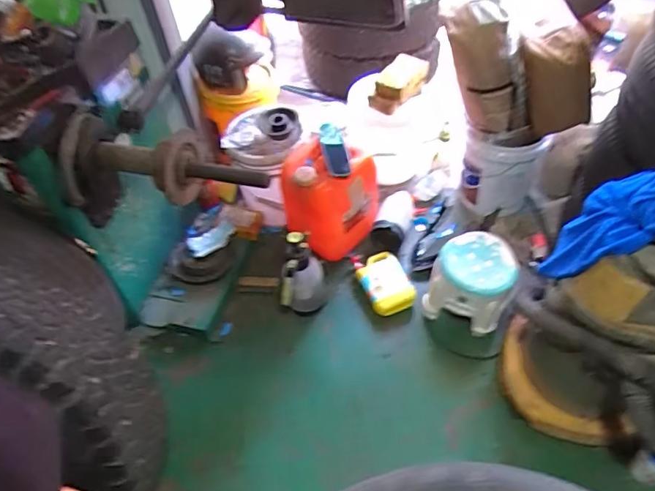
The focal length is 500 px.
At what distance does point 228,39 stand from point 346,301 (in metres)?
0.961

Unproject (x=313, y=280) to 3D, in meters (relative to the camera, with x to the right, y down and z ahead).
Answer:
(-0.042, 0.110, 1.573)

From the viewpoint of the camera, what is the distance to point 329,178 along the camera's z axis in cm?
157.7

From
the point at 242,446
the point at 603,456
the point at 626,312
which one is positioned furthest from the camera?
the point at 242,446

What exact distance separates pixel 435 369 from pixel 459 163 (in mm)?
860

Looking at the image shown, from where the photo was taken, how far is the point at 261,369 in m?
1.610

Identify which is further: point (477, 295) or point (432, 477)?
point (477, 295)

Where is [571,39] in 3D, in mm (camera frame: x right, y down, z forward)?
(637, -536, 1272)

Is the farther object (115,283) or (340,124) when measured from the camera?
(340,124)

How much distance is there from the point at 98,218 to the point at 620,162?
4.813 ft

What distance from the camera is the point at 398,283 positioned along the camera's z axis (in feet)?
5.359

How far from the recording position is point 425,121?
1813 millimetres

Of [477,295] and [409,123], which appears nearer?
[477,295]

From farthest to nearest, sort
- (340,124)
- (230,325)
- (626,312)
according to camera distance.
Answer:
(340,124), (230,325), (626,312)

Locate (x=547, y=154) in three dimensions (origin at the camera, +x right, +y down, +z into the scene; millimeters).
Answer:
(790, -328, 1760)

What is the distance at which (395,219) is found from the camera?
1.896 m

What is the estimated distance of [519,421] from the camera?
1400mm

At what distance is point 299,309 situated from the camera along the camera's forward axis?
1.644 meters

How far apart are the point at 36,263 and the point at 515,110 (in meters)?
1.350

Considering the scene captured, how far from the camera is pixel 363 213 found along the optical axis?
1705 mm

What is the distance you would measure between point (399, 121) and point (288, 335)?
0.851m

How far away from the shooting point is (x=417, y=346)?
1610 millimetres

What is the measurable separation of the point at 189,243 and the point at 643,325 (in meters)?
1.310
